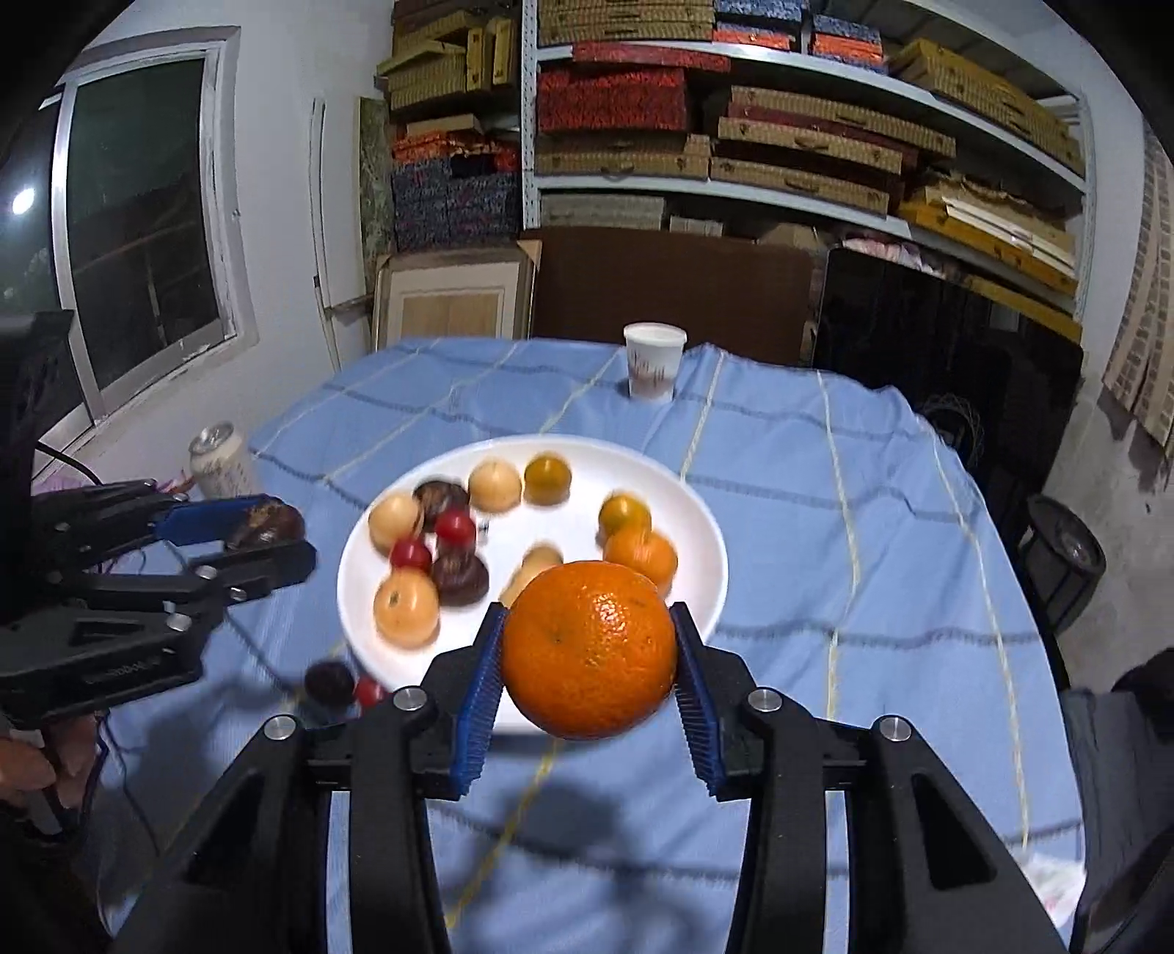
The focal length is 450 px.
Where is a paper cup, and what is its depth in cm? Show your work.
Position in the image: (654, 346)
Endpoints: (627, 362), (679, 362)
Size in the image = 679 - 627 = 52 px
Real size ≈ 6.0 cm
Distance from the camera = focal length · real size / size in the image = 450 · 6.0 / 52 = 51.9 cm
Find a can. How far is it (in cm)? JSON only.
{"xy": [221, 465], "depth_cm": 30.7}
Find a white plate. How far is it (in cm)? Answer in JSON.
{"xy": [605, 468], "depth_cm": 37.2}
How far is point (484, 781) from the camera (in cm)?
19.6
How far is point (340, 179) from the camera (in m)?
1.098
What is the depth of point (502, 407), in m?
0.517
